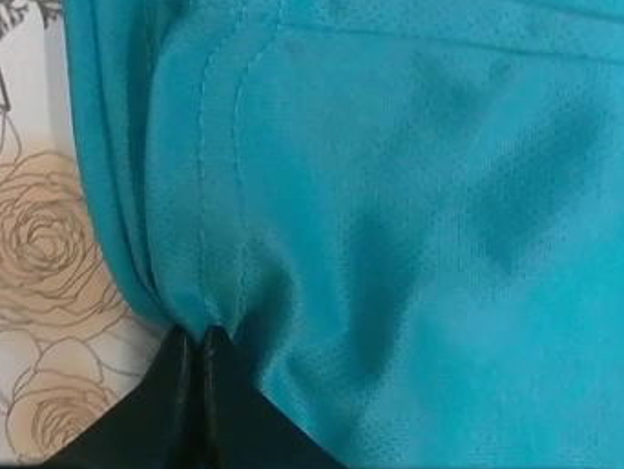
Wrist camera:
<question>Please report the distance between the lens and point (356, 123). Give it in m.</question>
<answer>Looks like 0.142 meters.</answer>
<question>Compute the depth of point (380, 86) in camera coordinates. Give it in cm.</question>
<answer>Point (380, 86) sits about 14.1 centimeters away.</answer>
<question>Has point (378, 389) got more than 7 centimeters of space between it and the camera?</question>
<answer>yes</answer>
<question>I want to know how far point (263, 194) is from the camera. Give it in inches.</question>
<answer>That's 5.6 inches.</answer>
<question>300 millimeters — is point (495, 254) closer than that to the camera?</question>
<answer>yes</answer>
